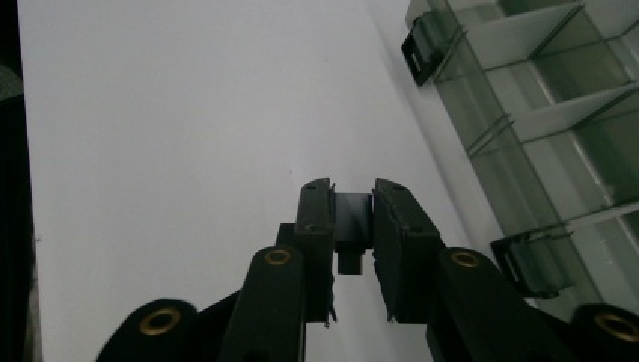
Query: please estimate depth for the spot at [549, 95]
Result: About 0.187 meters
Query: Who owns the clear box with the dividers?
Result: I can't tell from the photo who owns the box.
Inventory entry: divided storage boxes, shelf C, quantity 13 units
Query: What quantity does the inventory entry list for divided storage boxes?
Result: The entry lists 13 units.
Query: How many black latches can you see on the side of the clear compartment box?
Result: There are two black latches in view.
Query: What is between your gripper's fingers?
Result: A small grey and black object.
